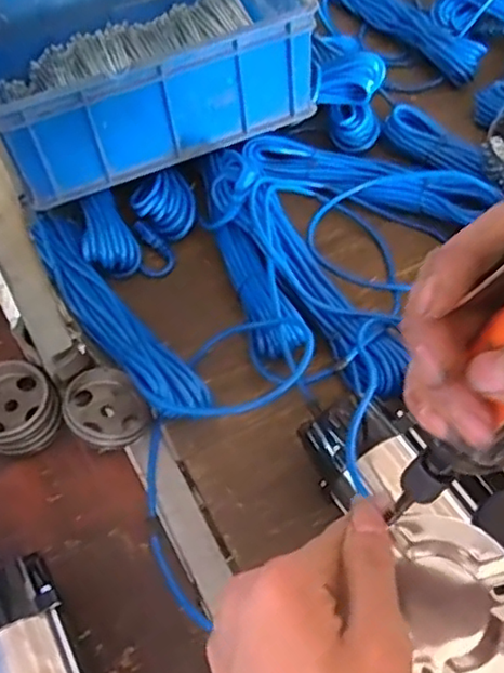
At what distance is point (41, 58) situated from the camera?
992 mm

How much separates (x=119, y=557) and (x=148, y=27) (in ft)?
2.506

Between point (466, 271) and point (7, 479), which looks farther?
point (7, 479)

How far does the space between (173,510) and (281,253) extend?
312 mm

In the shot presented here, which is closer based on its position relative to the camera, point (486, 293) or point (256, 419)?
point (486, 293)

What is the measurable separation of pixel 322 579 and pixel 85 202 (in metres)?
0.681

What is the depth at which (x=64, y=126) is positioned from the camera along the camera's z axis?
788 millimetres

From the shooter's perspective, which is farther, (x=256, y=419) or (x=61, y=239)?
(x=61, y=239)

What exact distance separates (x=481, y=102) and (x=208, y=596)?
0.785 m

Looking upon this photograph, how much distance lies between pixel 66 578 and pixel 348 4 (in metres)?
1.005

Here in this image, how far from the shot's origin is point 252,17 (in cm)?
98.4

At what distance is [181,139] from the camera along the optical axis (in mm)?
868

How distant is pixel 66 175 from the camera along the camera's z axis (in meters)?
0.840

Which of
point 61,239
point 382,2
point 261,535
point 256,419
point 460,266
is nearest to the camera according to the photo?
point 460,266

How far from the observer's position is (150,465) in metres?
0.705

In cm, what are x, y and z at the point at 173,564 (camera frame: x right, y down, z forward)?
(-7.6, 22.0, 65.0)

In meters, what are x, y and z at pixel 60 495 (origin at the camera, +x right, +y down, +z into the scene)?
(-0.200, 0.165, 0.704)

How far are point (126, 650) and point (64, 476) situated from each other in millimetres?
191

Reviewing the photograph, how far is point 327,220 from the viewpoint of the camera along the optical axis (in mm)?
885

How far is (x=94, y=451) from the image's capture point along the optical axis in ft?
2.384

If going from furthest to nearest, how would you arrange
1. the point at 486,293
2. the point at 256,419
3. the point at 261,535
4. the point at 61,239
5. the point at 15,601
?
1. the point at 61,239
2. the point at 256,419
3. the point at 261,535
4. the point at 15,601
5. the point at 486,293

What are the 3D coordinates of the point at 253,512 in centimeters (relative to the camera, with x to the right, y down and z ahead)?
(0.2, 17.6, 67.7)

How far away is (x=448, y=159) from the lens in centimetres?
91.9
